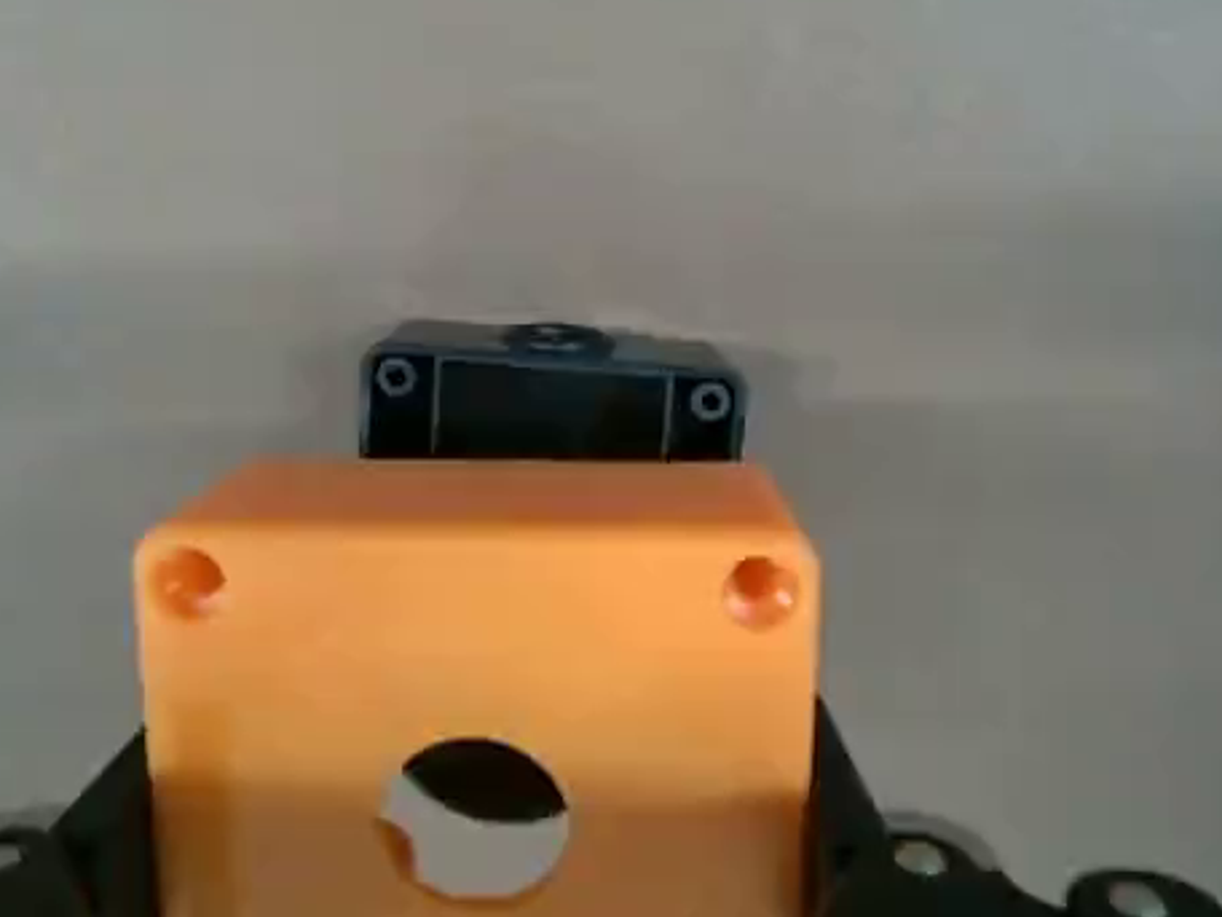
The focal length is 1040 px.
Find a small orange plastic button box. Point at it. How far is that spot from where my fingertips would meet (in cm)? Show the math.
Where the fingertips would meet: at (501, 719), depth ~ 15.6 cm
Small orange plastic button box: at (601, 623), depth ~ 11.4 cm
Ahead = object depth - fingertip depth = 11.4 - 15.6 = -4.2 cm
Right of the fingertips ~ 1.3 cm
Down from the fingertips ~ -2.4 cm
Straight-line distance = sqrt(ahead**2 + right**2 + down**2) = sqrt((-4.2)**2 + 1.3**2 + (-2.4)**2) = 5.0 cm
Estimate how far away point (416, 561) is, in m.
0.11
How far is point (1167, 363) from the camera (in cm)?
21.4
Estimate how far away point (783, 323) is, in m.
0.21
